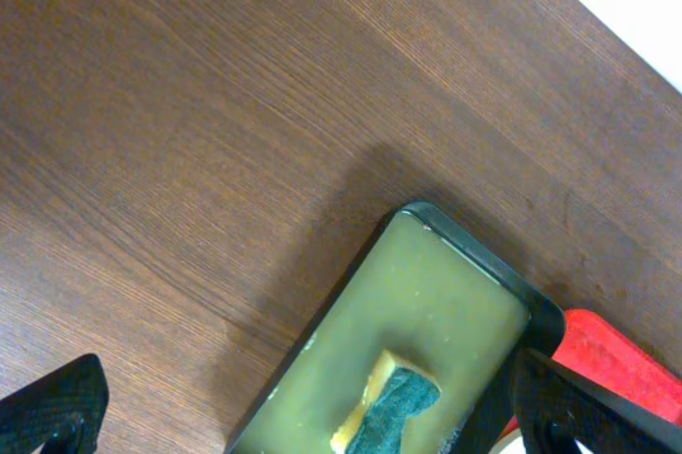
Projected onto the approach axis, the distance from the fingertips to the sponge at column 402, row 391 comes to 17.1 cm.
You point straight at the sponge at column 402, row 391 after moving 7.3 cm right and 19.2 cm down.
